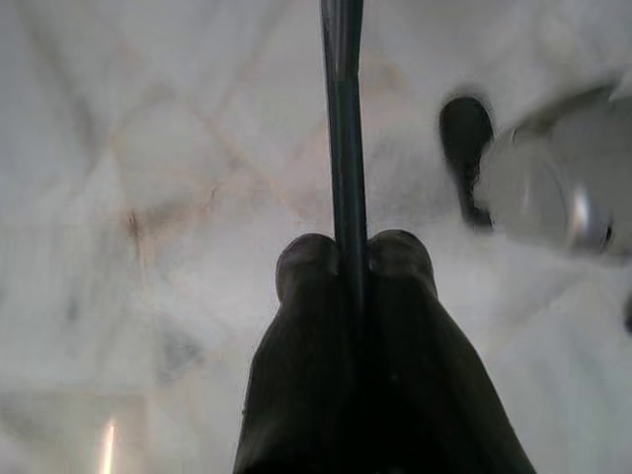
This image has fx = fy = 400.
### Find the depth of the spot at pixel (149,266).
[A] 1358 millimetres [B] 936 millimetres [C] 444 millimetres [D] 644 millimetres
D

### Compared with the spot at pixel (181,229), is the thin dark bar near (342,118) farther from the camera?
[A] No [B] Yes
A

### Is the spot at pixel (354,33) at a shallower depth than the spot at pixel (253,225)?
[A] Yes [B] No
A

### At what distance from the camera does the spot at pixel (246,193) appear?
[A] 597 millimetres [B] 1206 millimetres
A

